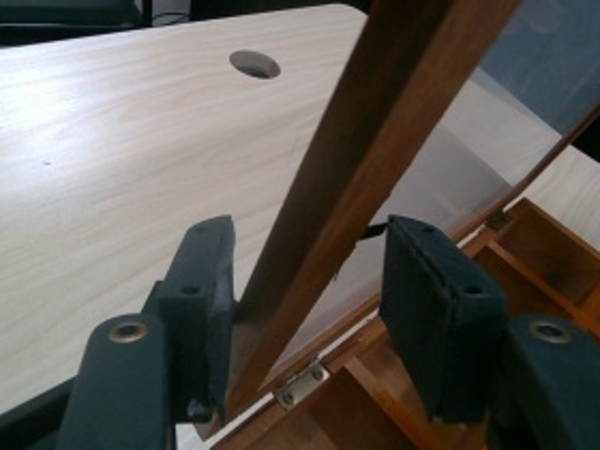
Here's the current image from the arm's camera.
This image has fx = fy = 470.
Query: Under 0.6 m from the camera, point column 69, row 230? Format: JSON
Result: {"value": true}
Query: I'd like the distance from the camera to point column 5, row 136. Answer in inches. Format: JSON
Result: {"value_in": 11.1}
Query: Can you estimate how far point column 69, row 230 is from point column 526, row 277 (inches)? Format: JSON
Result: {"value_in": 9.9}
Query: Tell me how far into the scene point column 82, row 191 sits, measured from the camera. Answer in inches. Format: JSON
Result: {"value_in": 10.6}
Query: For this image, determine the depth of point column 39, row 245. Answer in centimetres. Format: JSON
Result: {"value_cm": 23.7}
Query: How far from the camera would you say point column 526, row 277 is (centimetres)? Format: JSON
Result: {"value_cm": 26.3}
